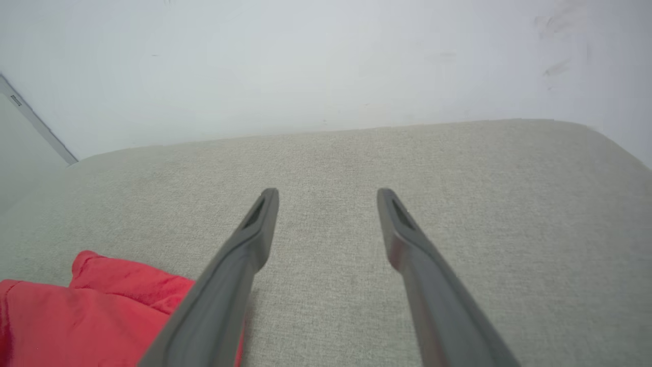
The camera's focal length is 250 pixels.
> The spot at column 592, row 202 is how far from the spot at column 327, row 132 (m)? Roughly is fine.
Around 0.37 meters.
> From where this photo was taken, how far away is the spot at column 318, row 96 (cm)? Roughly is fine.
Around 59 centimeters.
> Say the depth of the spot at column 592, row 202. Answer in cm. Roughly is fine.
Around 24 centimeters.
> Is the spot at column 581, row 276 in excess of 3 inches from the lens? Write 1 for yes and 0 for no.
1
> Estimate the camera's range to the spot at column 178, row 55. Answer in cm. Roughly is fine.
Around 58 centimeters.
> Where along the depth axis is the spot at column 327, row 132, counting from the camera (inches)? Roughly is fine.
Around 19 inches.
